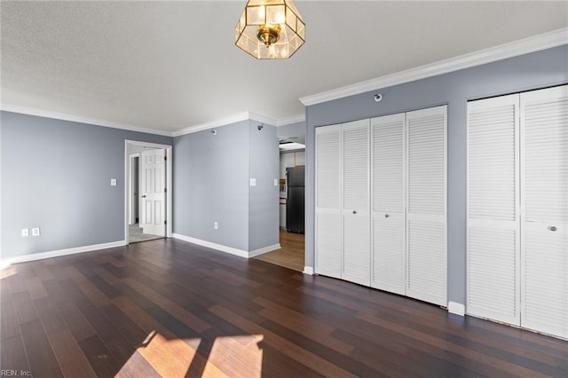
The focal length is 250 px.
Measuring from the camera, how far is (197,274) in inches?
140

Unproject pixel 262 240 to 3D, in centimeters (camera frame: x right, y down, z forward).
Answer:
(-40, 96, 471)

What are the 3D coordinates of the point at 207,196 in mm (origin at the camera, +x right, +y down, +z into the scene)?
(-1554, 153, 5160)

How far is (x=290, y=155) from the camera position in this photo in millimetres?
7359

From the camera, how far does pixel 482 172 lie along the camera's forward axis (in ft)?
7.94

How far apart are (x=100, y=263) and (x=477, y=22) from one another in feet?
17.6

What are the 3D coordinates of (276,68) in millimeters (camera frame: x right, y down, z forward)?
(-80, -1268, 2688)

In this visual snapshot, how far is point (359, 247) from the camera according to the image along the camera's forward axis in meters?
3.18

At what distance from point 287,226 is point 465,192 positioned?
4931 millimetres

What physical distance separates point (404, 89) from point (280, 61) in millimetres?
1414

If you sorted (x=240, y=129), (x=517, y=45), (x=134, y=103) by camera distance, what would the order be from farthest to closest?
1. (x=240, y=129)
2. (x=134, y=103)
3. (x=517, y=45)

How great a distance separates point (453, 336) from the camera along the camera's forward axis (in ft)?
6.93

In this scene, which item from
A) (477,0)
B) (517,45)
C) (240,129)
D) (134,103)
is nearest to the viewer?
(477,0)

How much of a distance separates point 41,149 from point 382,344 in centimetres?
566

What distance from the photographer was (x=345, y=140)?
327 centimetres

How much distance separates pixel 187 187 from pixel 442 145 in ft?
15.8

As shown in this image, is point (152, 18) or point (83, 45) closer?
point (152, 18)

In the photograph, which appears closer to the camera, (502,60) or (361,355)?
(361,355)

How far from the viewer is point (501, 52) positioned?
7.47 feet

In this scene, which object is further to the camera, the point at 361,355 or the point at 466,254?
the point at 466,254

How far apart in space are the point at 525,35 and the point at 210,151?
4.60m

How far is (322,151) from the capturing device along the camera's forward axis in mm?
3482

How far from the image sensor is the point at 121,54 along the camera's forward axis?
2393 mm
